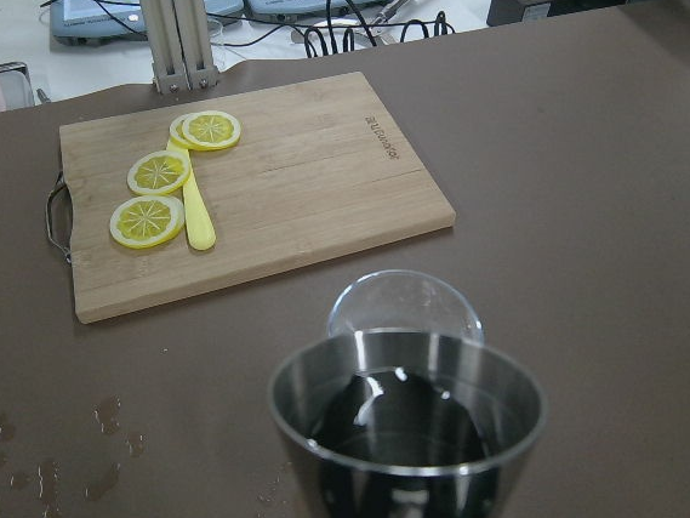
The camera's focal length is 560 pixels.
Under 35 inches from the camera, the spot at x=86, y=449?
a. No b. Yes
Answer: b
distance from camera to the spot at x=110, y=487?
a. 24.8 inches b. 14.6 inches
Answer: b
Give the depth of the spot at x=627, y=126 relative to the camera.
a. 15.3 inches b. 24.7 inches c. 9.4 inches
Answer: b
distance camera the spot at x=539, y=205
a. 21.5 inches b. 31.6 inches
Answer: a
Check if the spot at x=665, y=155 is closer to camera than the spot at x=603, y=371.
a. No b. Yes
Answer: a
In this picture, how far from the camera is the spot at x=614, y=218?
a. 11.0 inches b. 21.2 inches
Answer: b
